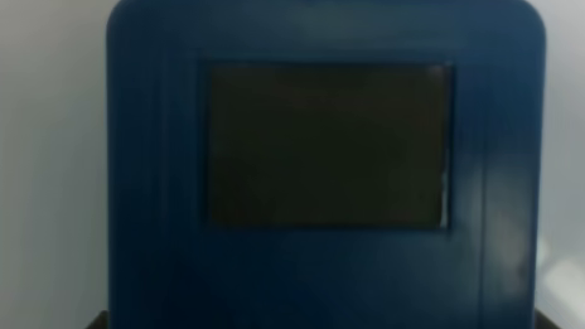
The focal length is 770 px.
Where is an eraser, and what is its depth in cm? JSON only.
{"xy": [323, 238], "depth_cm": 9.7}
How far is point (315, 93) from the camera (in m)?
0.10
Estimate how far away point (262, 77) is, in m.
0.10
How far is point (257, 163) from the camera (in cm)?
9.6
